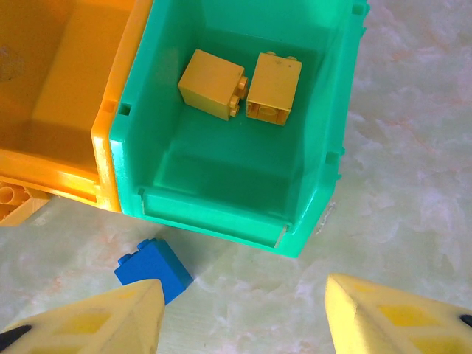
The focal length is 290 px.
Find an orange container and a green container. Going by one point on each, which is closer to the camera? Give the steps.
Orange container: pixel (59, 89), depth ~ 23.9 cm
Green container: pixel (214, 214), depth ~ 18.0 cm
Comparison: 18.0 < 23.9
Closer to the camera: green container
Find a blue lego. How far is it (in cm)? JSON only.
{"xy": [151, 269], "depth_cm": 18.6}
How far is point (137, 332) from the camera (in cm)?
7.3
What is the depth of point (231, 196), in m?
0.22
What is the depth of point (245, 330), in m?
0.21
